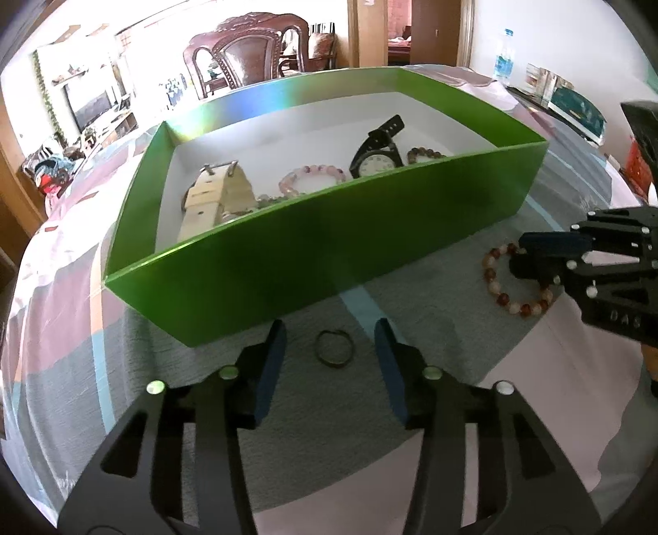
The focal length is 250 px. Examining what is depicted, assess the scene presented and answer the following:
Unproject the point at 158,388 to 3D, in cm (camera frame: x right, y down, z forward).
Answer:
(-5.6, 4.2, 6.1)

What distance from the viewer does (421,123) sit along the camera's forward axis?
0.251 m

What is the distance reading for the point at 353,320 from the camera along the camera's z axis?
0.132 meters

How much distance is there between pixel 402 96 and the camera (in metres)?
0.253

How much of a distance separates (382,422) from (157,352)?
0.133 metres

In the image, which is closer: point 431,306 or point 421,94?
point 431,306

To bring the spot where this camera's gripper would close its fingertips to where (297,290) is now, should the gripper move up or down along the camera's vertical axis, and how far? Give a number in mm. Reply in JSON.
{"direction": "up", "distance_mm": 21}

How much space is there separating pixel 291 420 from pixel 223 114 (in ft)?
0.851

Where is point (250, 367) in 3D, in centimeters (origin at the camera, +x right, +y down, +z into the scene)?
(-2.8, 3.7, 8.1)

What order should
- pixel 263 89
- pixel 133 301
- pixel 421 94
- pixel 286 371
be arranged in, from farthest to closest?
pixel 421 94 > pixel 263 89 > pixel 286 371 > pixel 133 301

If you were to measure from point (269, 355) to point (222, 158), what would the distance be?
0.227m

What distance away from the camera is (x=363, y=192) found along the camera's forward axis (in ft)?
0.291

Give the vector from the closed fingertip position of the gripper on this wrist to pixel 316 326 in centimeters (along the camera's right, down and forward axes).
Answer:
(-0.7, 0.0, 0.0)

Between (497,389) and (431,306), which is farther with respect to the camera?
(431,306)

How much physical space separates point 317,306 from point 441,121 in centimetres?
22.9

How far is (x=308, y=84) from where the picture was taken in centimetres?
21.6

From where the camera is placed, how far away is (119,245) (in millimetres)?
83

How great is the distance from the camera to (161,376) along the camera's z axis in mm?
111

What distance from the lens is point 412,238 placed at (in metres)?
0.128

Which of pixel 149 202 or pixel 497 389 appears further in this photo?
pixel 149 202

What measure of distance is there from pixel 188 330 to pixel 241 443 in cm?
6.2

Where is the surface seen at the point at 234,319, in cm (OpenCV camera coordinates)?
(-4.8, 2.9, 11.7)

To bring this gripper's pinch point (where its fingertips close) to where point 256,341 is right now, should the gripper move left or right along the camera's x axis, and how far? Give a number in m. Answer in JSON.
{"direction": "left", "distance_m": 0.039}

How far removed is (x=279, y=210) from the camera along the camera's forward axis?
0.080 metres

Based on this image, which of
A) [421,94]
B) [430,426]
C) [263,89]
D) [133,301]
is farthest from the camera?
[421,94]

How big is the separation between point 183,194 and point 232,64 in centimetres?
76.5

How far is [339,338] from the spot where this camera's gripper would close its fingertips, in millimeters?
9
